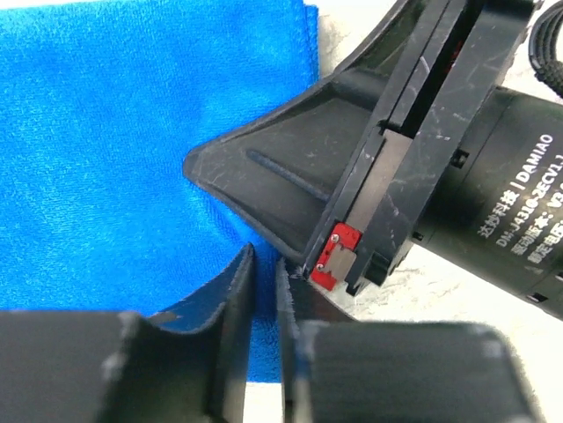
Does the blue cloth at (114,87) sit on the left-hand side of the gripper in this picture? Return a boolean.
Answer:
True
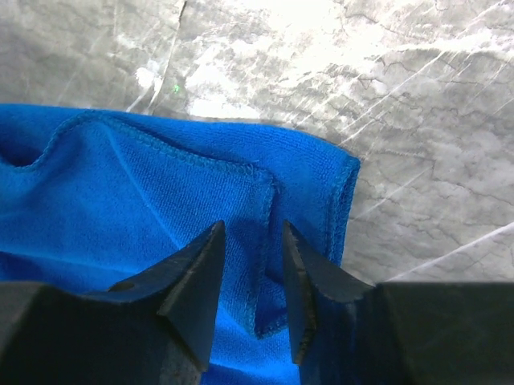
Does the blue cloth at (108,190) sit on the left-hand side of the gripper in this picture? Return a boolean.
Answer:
True
